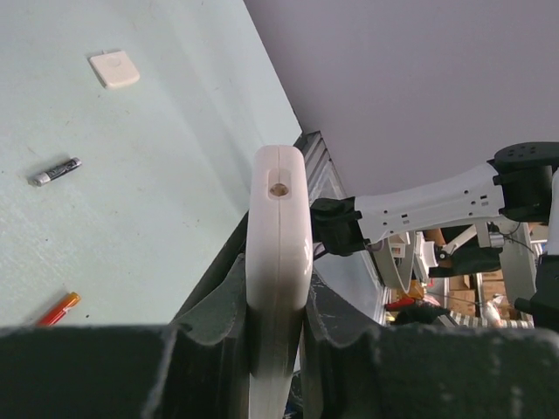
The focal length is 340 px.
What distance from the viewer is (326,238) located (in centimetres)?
54.7

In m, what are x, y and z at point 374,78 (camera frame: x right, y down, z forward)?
(0.189, -0.276, 0.700)

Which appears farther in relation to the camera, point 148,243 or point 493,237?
point 493,237

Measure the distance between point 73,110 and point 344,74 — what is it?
549 millimetres

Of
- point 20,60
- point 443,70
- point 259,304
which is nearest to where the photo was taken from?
point 259,304

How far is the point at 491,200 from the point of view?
0.453 metres

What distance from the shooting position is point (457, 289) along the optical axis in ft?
7.383

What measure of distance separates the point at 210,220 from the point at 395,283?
24.43 inches

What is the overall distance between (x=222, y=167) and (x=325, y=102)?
0.372 metres

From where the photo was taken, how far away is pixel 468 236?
39.86 inches

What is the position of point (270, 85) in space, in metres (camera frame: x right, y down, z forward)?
(-0.024, -0.243, 0.657)

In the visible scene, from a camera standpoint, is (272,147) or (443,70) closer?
(272,147)

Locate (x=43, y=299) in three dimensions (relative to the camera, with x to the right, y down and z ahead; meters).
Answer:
(-0.201, 0.074, 0.283)

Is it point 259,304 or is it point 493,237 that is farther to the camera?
point 493,237

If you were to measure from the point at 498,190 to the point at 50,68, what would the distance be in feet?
1.738

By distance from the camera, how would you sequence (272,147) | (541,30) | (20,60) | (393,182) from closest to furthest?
(272,147), (20,60), (541,30), (393,182)

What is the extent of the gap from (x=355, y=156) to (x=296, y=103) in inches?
7.39

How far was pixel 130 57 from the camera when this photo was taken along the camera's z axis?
0.397 meters

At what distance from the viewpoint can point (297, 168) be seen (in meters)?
0.107

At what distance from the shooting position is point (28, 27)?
0.308 meters

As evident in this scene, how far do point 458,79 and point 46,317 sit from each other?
2.377 ft

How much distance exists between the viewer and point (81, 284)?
0.310m

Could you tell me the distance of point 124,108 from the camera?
37.9cm
